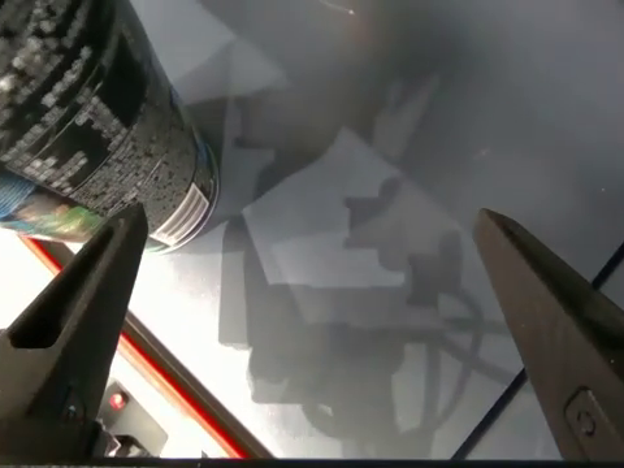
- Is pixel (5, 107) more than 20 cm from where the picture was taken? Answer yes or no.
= No
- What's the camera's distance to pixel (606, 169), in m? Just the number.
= 0.240
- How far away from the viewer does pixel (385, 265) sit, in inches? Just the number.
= 8.6
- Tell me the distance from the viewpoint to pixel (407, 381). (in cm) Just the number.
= 20.8
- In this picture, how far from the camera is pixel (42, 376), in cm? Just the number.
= 6.6
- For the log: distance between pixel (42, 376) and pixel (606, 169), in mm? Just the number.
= 274
